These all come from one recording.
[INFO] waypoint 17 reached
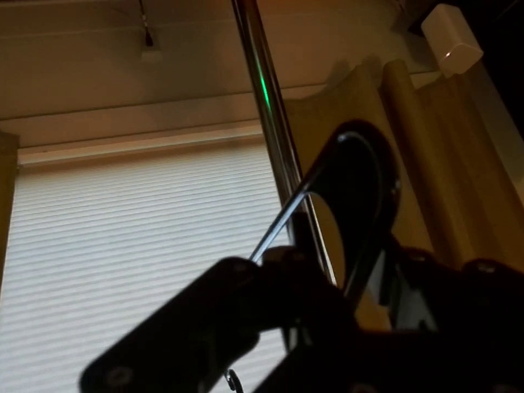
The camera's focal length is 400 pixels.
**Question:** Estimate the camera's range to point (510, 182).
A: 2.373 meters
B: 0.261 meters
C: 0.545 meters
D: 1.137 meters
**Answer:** D

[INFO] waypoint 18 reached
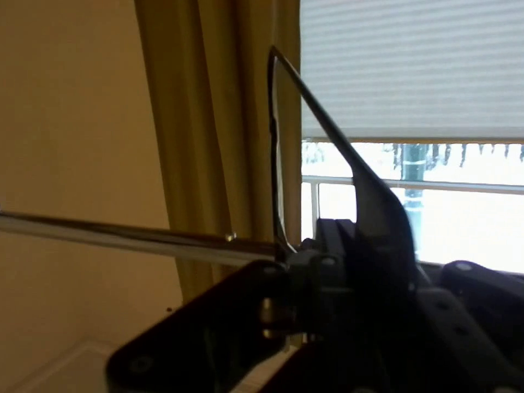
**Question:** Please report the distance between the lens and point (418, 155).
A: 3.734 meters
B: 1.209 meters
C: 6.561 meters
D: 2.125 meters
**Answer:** B

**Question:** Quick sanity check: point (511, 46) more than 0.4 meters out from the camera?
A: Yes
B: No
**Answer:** A

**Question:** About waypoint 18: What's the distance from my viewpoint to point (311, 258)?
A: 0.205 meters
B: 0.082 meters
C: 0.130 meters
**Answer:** C

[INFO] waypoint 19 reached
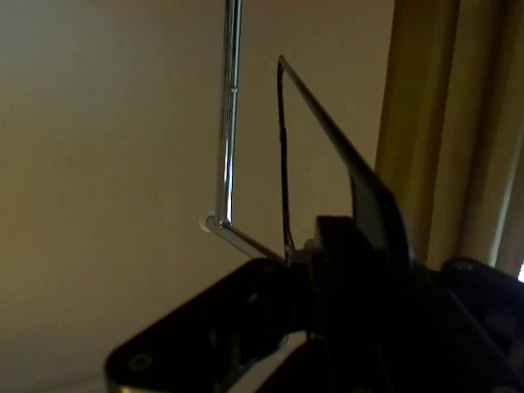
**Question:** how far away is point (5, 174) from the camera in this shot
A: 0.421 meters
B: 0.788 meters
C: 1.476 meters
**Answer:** B

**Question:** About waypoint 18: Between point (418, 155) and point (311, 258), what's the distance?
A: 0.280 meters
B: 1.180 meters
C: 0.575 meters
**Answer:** B

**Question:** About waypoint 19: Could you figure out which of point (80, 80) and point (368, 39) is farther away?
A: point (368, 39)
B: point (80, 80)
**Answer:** A

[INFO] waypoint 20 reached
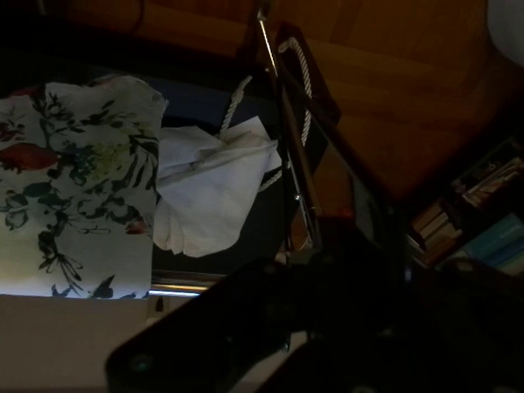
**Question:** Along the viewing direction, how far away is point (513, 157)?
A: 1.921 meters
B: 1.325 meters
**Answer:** B

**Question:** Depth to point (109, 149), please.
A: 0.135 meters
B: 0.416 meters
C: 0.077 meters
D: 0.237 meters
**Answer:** B

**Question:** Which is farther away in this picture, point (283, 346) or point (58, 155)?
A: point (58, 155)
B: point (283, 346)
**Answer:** A

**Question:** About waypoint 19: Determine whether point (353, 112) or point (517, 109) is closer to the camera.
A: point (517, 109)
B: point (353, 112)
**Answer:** A

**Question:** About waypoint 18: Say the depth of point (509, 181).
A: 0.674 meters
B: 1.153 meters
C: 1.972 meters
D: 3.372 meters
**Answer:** B

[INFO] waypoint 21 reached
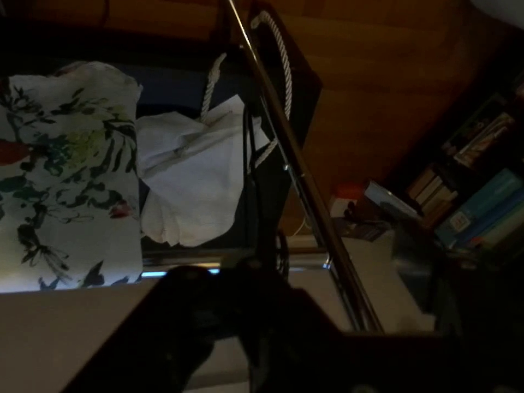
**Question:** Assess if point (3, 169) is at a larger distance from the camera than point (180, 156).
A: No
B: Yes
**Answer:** A

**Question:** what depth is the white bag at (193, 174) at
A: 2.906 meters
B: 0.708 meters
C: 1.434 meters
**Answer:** B

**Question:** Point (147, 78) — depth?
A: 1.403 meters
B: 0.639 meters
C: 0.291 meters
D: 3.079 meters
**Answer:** B

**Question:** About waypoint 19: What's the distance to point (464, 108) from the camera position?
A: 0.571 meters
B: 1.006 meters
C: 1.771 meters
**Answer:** B

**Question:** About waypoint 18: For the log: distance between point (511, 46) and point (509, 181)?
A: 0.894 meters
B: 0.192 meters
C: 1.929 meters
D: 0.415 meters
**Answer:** D

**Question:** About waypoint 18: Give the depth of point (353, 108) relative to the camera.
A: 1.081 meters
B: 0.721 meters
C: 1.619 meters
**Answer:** A

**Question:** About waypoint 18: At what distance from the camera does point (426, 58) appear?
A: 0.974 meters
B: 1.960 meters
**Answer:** A

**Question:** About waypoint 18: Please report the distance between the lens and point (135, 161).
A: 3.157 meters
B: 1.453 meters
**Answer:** B

